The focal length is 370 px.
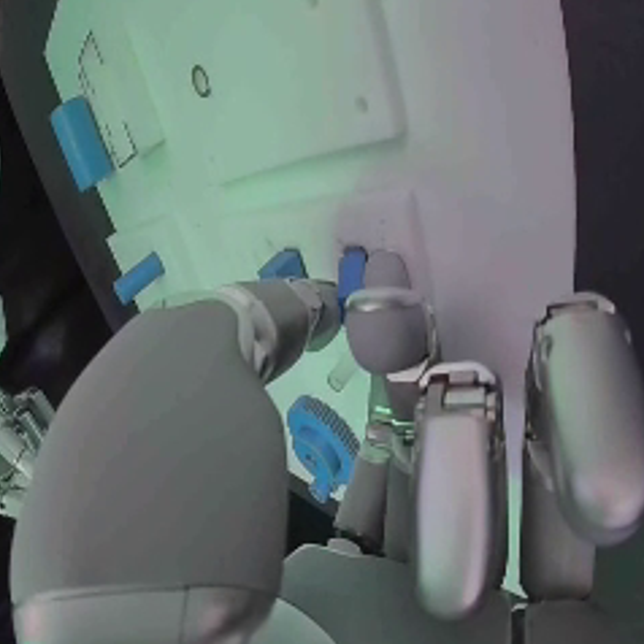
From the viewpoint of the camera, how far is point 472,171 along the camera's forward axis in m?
0.11

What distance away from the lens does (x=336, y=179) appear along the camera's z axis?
0.459ft

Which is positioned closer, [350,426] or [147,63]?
[147,63]

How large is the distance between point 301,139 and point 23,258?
0.79m

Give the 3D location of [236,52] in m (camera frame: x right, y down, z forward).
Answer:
(-0.034, -0.087, 0.133)

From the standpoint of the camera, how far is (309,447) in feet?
0.80

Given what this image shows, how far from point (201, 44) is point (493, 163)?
0.415 feet

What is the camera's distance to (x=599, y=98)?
2.92 inches

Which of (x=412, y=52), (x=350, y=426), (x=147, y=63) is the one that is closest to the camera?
(x=412, y=52)

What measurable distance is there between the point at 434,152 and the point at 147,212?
0.24 m

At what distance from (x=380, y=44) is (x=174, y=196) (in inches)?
6.87

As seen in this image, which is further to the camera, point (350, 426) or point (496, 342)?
point (350, 426)

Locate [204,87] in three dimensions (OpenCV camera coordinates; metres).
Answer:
(-0.054, -0.087, 0.153)

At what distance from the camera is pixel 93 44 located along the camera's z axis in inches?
6.68

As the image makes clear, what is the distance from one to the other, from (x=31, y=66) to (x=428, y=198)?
1.612ft

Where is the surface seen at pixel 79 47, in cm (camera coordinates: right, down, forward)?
(-18.6, -17.2, 22.1)

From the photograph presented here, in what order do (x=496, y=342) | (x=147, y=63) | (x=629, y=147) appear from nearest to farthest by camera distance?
(x=629, y=147) < (x=496, y=342) < (x=147, y=63)

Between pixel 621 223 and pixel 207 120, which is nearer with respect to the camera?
pixel 621 223

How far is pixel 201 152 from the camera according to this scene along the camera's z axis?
178 millimetres

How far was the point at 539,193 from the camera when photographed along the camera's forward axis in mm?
96

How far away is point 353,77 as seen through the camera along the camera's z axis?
11.0cm

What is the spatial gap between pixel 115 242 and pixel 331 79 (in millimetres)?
316

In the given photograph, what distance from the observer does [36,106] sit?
37.5 cm
